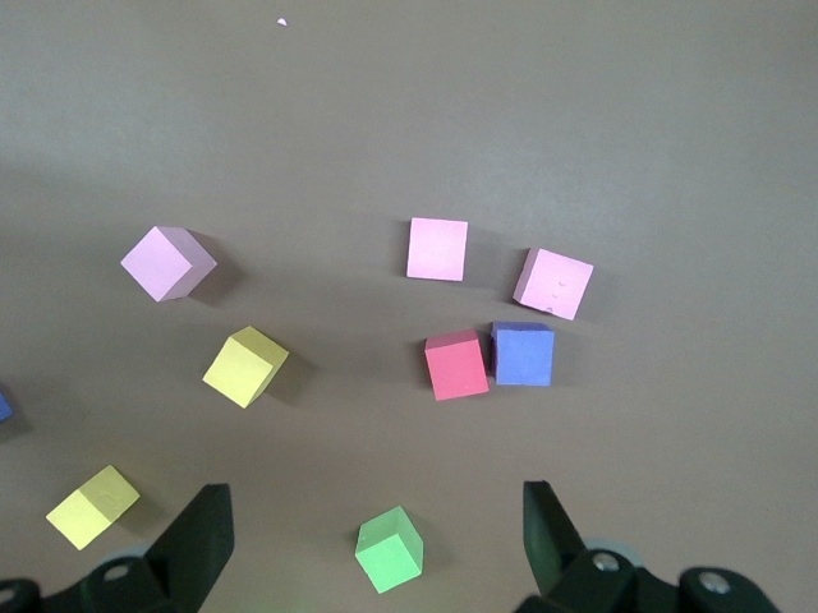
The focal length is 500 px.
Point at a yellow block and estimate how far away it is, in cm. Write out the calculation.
Location: (248, 360)
Endpoints: (226, 395), (265, 336)
Apparent size = sqrt((265 - 226)^2 + (395 - 336)^2) = 71 px
Physical size ≈ 8.0 cm
Distance from the camera = focal length * physical size / apparent size = 500 * 8.0 / 71 = 56.3 cm
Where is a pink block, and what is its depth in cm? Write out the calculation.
Location: (552, 284)
Endpoints: (543, 311), (562, 255)
Apparent size = sqrt((562 - 543)^2 + (311 - 255)^2) = 59 px
Physical size ≈ 6.1 cm
Distance from the camera = focal length * physical size / apparent size = 500 * 6.1 / 59 = 51.7 cm
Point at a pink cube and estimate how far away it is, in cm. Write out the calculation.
Location: (453, 354)
Endpoints: (449, 333), (462, 396)
Apparent size = sqrt((462 - 449)^2 + (396 - 333)^2) = 64 px
Physical size ≈ 7.2 cm
Distance from the camera = focal length * physical size / apparent size = 500 * 7.2 / 64 = 56.2 cm
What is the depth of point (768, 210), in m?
0.545
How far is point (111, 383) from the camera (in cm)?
63.2
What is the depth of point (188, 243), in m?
0.572
